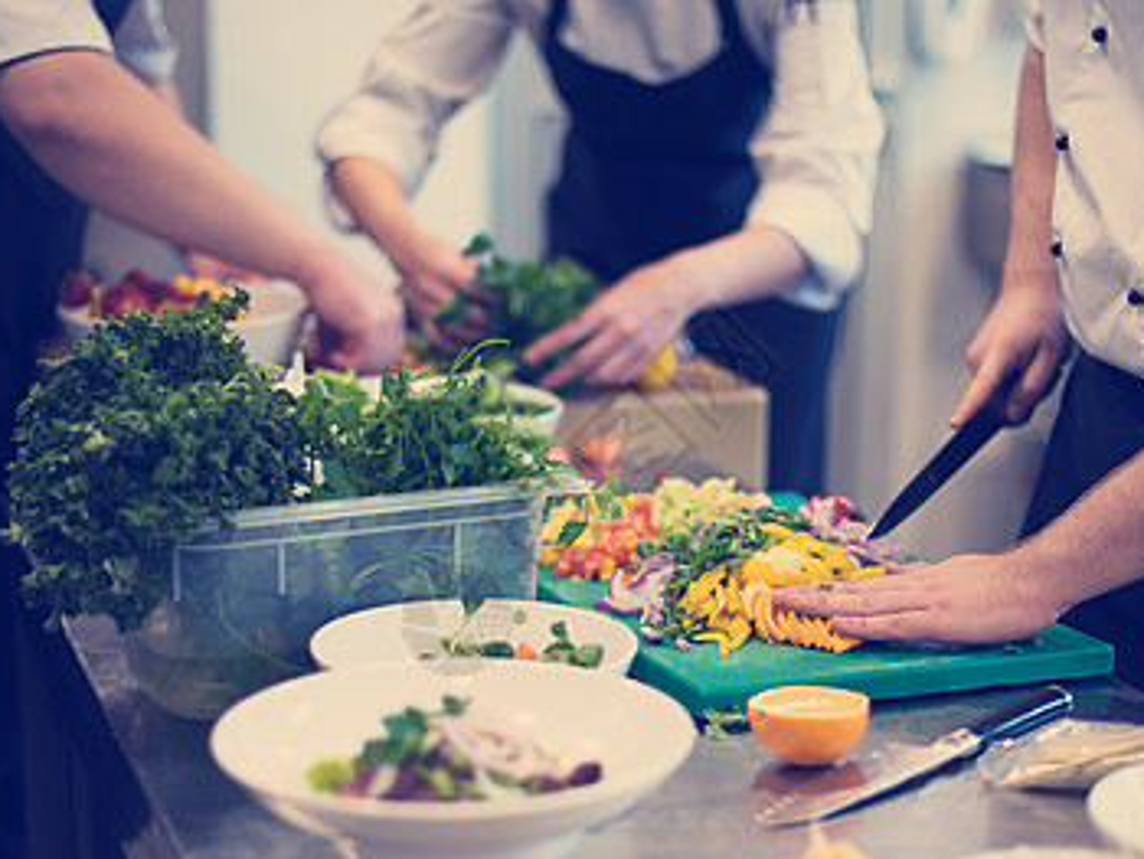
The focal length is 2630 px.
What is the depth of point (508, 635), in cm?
180.6
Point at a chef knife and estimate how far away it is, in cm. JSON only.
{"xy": [916, 759], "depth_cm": 168.0}
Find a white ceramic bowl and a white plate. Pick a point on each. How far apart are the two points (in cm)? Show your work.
White ceramic bowl: pixel (462, 824), depth ≈ 140.3 cm
White plate: pixel (485, 625), depth ≈ 180.9 cm
Difference across the image ≈ 8.5 cm
Depth difference = 180.9 - 140.3 = 40.6 cm
Distance = √(difference across the image² + depth difference²) = √(8.5² + 40.6²) = 41.5 cm
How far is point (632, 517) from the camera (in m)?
2.096
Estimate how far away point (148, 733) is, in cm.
174.7
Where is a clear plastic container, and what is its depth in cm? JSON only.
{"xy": [321, 583], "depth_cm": 178.4}
